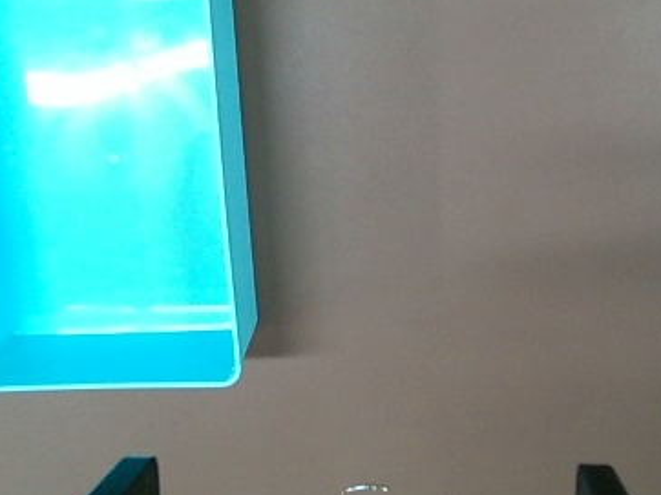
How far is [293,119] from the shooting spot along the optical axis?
0.59m

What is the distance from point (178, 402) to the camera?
2.159 ft

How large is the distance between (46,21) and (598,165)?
46.6cm

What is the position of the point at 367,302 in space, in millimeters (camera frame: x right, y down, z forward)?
(34, 47, 617)

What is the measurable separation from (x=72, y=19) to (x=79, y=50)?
0.03m

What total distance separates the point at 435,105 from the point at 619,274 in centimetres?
21.5

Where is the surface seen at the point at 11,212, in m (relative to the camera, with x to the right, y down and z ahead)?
(-0.269, -0.030, 0.635)

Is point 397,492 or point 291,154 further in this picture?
point 397,492

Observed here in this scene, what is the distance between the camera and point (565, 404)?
616 millimetres

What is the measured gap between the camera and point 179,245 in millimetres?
626

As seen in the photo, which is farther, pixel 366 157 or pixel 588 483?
pixel 366 157

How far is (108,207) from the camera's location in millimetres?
626

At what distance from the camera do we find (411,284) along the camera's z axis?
0.61m

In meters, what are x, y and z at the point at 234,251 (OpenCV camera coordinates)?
(-0.071, 0.003, 0.549)

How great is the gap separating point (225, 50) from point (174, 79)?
73 mm

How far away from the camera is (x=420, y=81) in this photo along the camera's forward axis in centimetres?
57.0

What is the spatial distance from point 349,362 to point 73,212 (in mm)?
269

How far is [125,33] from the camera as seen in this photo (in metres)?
0.59

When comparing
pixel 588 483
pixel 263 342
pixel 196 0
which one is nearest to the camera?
pixel 588 483

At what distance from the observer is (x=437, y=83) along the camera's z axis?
0.57m

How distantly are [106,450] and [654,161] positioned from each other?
1.804ft

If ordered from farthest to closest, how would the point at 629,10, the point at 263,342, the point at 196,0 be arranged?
the point at 263,342 → the point at 196,0 → the point at 629,10

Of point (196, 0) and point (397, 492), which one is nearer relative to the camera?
point (196, 0)
